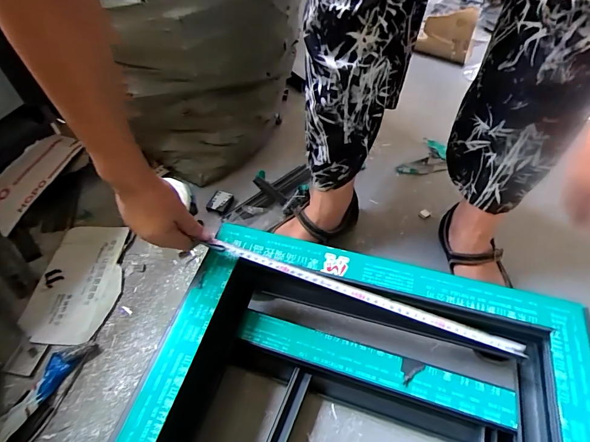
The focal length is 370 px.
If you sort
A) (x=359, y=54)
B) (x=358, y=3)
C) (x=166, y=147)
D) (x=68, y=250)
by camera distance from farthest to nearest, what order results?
(x=166, y=147) > (x=68, y=250) > (x=359, y=54) > (x=358, y=3)

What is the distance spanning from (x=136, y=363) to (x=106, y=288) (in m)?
0.142

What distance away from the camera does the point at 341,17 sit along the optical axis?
0.380 meters

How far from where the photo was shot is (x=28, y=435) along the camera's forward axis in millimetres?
481

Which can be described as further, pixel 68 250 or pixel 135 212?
pixel 68 250

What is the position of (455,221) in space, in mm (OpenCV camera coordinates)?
(259, 0, 603)

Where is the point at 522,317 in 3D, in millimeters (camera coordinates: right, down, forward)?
(271, 115, 444)

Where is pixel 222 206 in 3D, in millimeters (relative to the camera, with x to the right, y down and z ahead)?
(-142, -29, 726)

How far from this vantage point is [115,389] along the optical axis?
0.524 m

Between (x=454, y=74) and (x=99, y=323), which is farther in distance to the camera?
(x=454, y=74)

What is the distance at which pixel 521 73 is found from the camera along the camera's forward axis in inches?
16.60

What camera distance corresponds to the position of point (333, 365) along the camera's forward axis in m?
0.477

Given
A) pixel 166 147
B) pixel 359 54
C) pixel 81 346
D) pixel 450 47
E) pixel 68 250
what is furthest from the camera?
pixel 450 47

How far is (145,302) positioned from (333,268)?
12.70 inches

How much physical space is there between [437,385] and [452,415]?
0.068 meters

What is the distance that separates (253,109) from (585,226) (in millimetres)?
575

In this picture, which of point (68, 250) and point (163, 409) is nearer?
point (163, 409)

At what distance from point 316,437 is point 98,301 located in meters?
0.395

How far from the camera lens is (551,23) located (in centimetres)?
37.5

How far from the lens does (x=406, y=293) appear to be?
47.2cm

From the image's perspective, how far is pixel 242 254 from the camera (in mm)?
485

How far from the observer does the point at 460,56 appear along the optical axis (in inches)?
40.71

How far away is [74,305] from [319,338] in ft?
1.324
